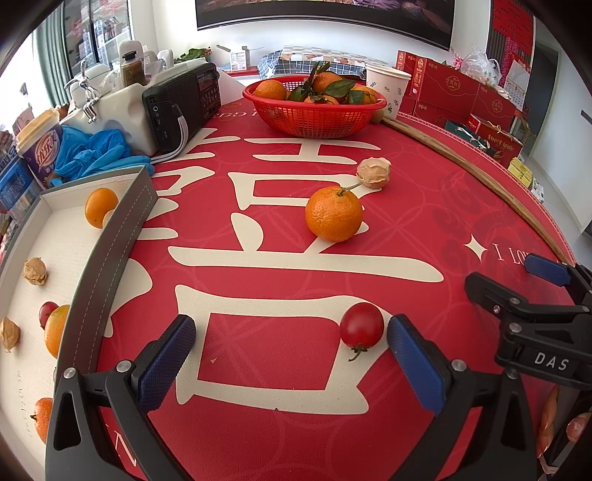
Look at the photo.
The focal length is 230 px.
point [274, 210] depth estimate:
16.2 cm
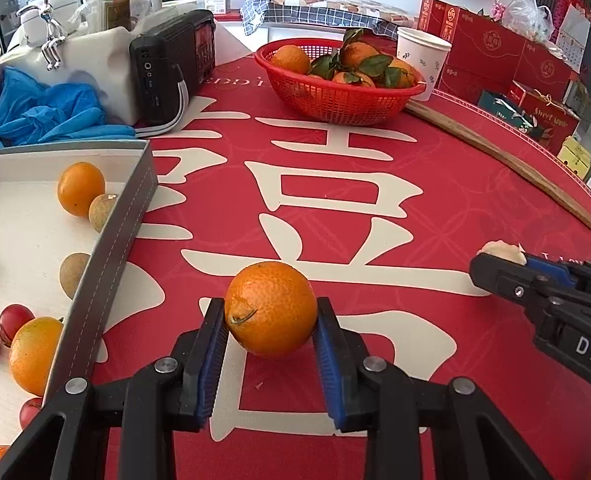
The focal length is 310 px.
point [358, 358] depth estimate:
8.4 cm
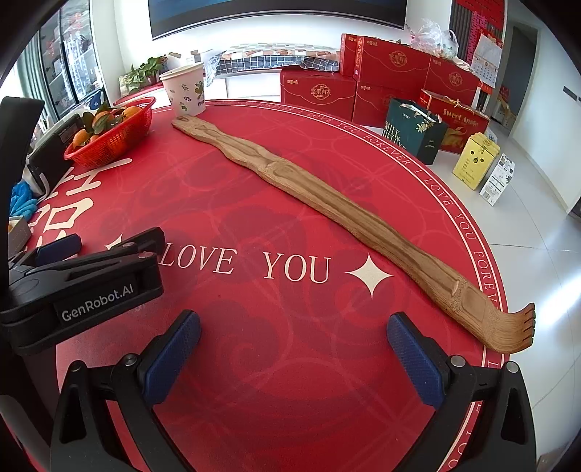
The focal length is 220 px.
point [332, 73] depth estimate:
101.8 cm
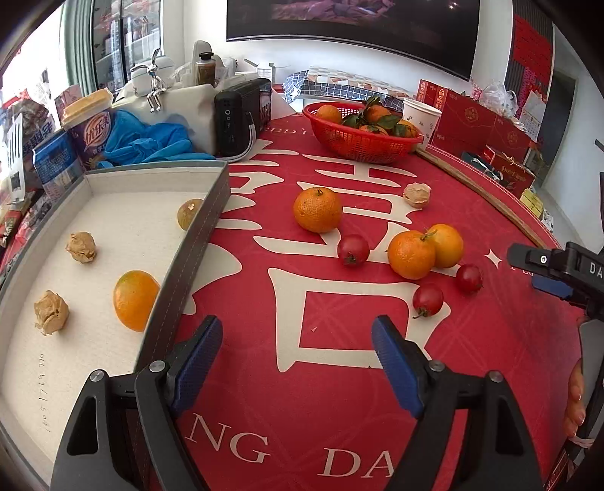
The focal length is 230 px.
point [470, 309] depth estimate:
14.0 cm
